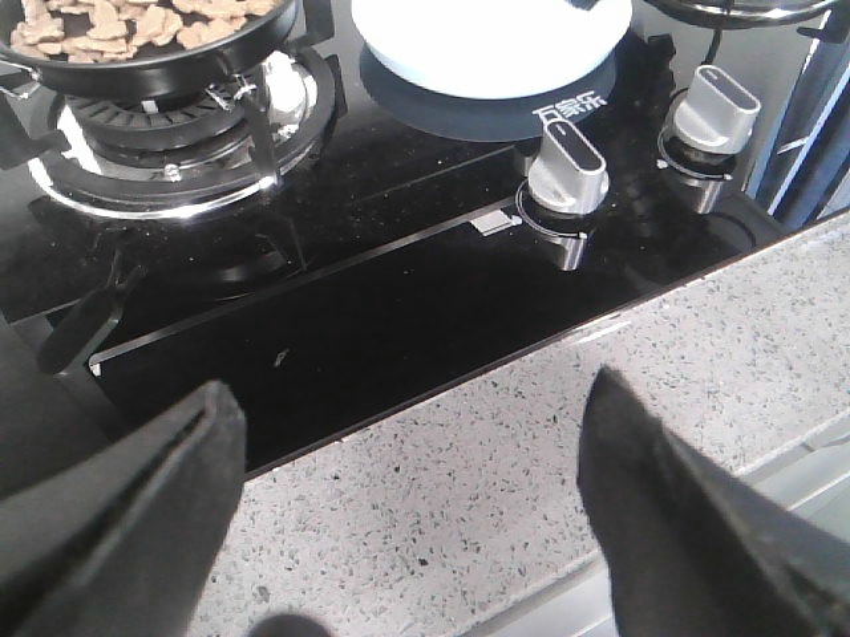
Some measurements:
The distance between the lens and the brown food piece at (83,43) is 33.0 centimeters.
